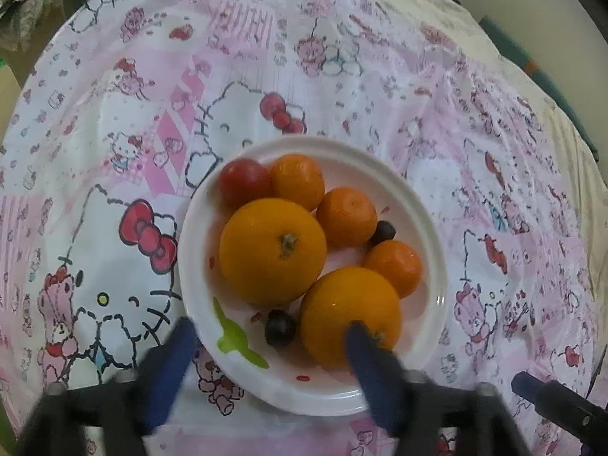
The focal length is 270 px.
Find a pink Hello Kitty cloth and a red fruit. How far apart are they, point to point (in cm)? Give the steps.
Pink Hello Kitty cloth: at (165, 75), depth ≈ 19.1 cm
Red fruit: at (245, 181), depth ≈ 15.4 cm
Offset across the image ≈ 14.5 cm
Depth offset = 19.1 - 15.4 = 3.7 cm
Distance = √(offset across the image² + depth offset²) = √(14.5² + 3.7²) = 15.0 cm
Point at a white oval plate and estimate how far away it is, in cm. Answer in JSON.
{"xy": [285, 378], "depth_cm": 14.6}
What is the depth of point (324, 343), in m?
0.14
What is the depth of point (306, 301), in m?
0.15
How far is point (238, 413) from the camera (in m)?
0.14
